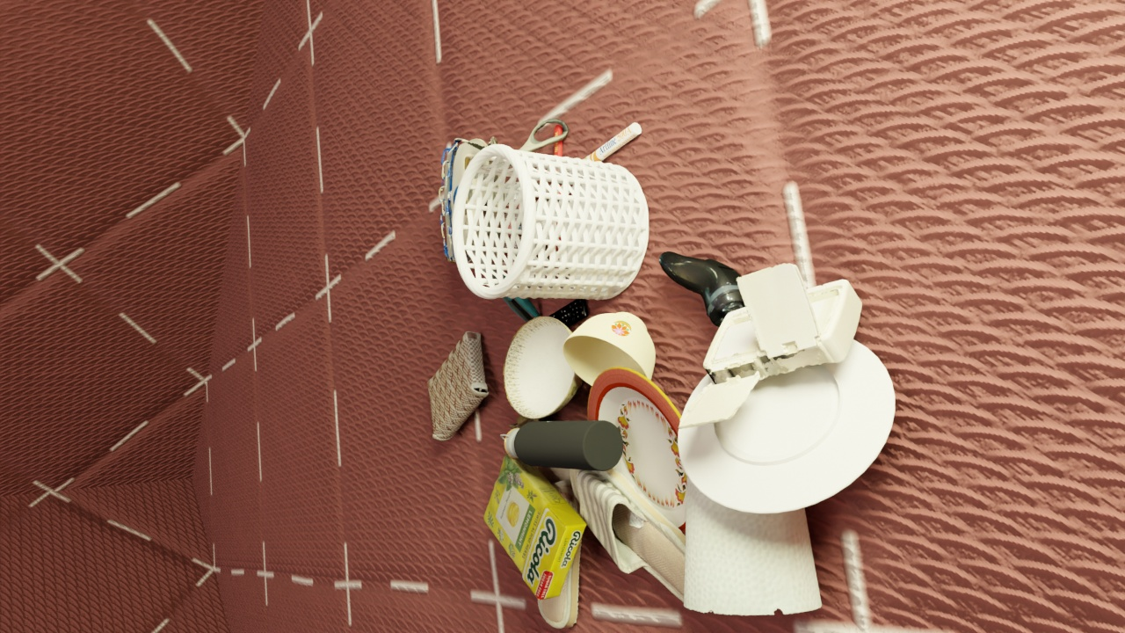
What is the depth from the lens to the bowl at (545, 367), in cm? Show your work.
Edges: (540, 316), (540, 419)
Actual size parallel to the image plane ≈ 14.4 cm
Size in pixels = 419 - 316 = 103 px
Focal length ≈ 810 px
Distance = focal length * actual size / size in pixels = 810 * 14.4 / 103 = 113.2 cm
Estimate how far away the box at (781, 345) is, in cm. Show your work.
Edges: (783, 263), (720, 422)
Actual size parallel to the image plane ≈ 15.8 cm
Size in pixels = sqrt((783 - 720)^2 + (422 - 263)^2) = 171 px
Distance = focal length * actual size / size in pixels = 810 * 15.8 / 171 = 74.8 cm
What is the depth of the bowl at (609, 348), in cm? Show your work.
Edges: (563, 349), (655, 349)
Actual size parallel to the image plane ≈ 11.5 cm
Size in pixels = 655 - 563 = 92 px
Distance = focal length * actual size / size in pixels = 810 * 11.5 / 92 = 101.2 cm
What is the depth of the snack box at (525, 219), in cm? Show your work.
Edges: (531, 179), (519, 271)
Actual size parallel to the image plane ≈ 13.7 cm
Size in pixels = sqrt((531 - 519)^2 + (271 - 179)^2) = 93 px
Distance = focal length * actual size / size in pixels = 810 * 13.7 / 93 = 119.3 cm
